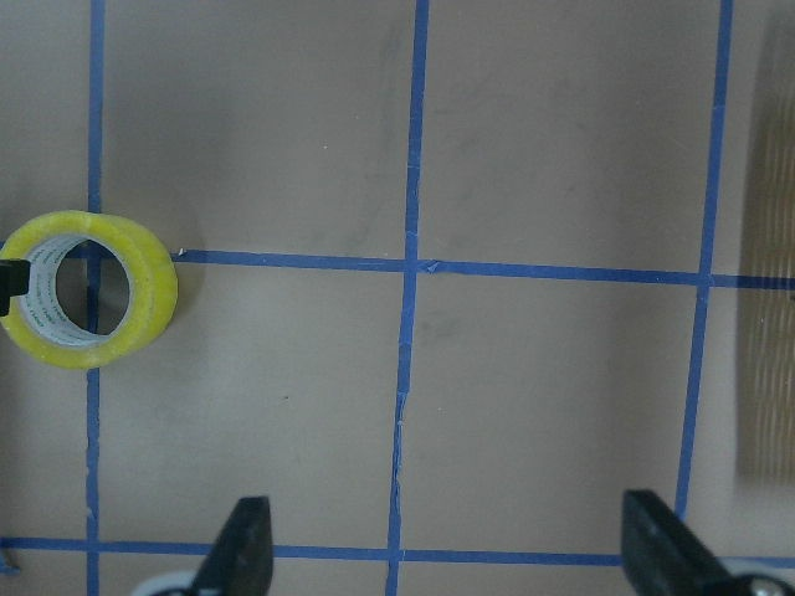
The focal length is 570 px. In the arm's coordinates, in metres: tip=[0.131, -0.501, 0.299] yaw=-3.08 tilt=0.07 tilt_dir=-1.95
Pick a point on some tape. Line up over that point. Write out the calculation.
Tape: pixel (37, 323)
Spot straight below the gripper: (406, 359)
Error right in the picture ≈ -0.263 m
Error up in the picture ≈ 0.035 m
Picture right, in the arm's axes = (cos(yaw), sin(yaw)) = (cos(-3.08), sin(-3.08)) = (-0.998, -0.062)
Picture up, in the arm's axes = (-sin(yaw), cos(yaw)) = (0.062, -0.998)
Move = error right × picture right + error up × picture up = -0.263 × (-0.998, -0.062) + 0.035 × (0.062, -0.998) = (0.265, -0.019) m
Goal = tip + move = (0.131, -0.501) + (0.265, -0.019) = (0.396, -0.520) m
Distance to move = √(0.265² + (-0.019)²) = 0.266 m
Already lined up (within 0.02 m)? 0.266 ≥ 0.02, so no
